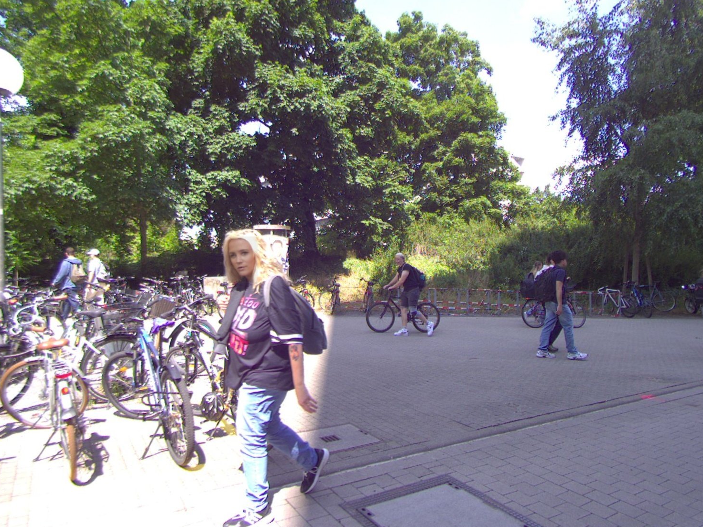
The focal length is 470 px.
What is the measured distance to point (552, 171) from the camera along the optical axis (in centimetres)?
1953

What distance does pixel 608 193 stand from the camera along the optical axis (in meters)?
15.3

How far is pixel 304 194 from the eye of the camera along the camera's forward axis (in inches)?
690

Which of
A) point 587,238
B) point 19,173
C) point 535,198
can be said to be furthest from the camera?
point 535,198

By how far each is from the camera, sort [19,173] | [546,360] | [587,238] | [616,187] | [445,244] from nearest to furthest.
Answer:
[546,360]
[19,173]
[616,187]
[587,238]
[445,244]

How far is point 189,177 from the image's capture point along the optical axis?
14.3 metres

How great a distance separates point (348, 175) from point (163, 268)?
26.8ft

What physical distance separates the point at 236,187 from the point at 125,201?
11.0ft

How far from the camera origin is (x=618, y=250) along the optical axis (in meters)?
16.8

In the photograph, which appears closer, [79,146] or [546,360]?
[546,360]

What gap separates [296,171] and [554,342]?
35.3 ft

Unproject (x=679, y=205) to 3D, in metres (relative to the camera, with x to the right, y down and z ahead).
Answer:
(10.14, -1.73, 15.18)

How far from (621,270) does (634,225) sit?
1865 millimetres

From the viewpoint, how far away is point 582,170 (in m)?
16.2

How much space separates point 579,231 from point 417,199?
10.1m

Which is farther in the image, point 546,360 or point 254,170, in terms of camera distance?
point 254,170

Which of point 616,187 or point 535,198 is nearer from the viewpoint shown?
point 616,187

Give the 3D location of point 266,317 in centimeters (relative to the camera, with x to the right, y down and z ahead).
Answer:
(-48, 30, 266)

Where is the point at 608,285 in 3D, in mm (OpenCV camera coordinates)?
(10057, 850, 19010)

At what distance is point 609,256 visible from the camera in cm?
1911

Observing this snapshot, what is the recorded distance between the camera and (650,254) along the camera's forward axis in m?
17.8

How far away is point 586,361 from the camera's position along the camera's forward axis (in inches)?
307

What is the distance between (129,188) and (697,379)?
42.7 ft
